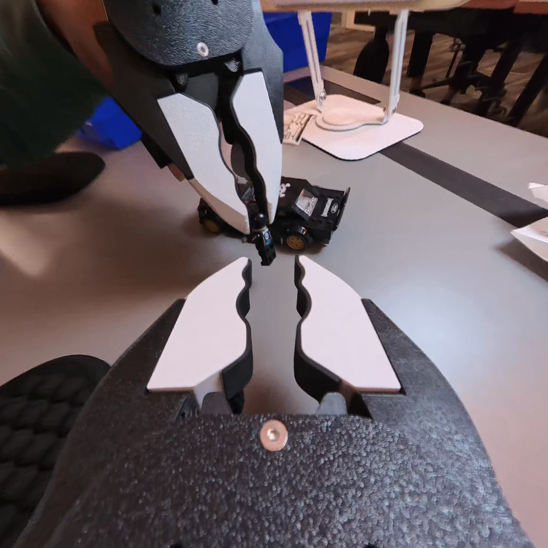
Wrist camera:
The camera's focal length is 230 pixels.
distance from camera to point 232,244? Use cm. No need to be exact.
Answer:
25 centimetres
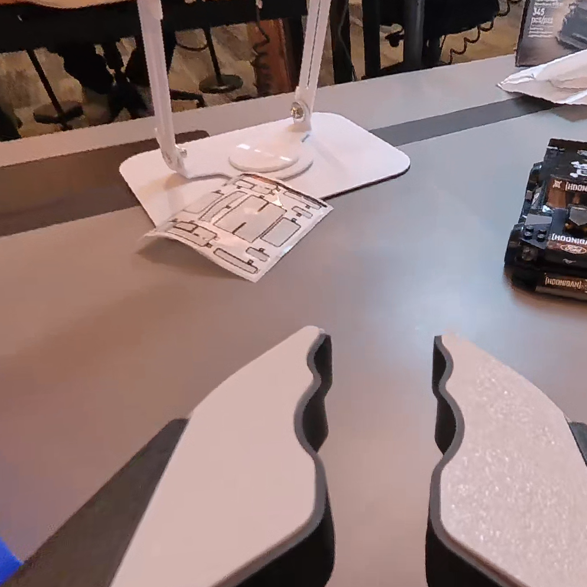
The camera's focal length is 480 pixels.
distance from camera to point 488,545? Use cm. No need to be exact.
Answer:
6 centimetres
